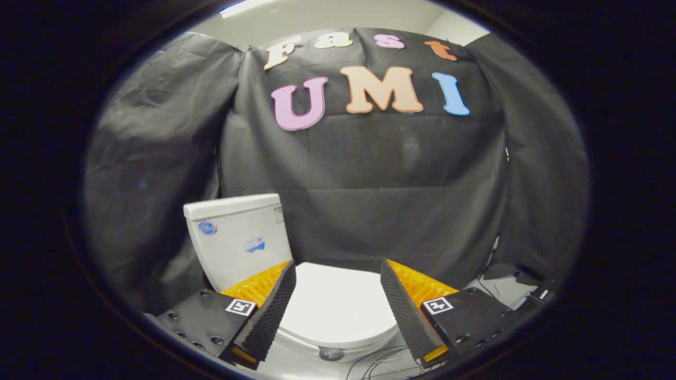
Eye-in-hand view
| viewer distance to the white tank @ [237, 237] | 427 millimetres |
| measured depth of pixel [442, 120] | 612 millimetres |
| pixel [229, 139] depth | 746 millimetres |
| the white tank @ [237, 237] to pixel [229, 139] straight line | 663 millimetres |
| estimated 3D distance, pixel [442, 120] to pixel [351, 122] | 420 millimetres |
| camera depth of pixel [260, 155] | 772 millimetres |
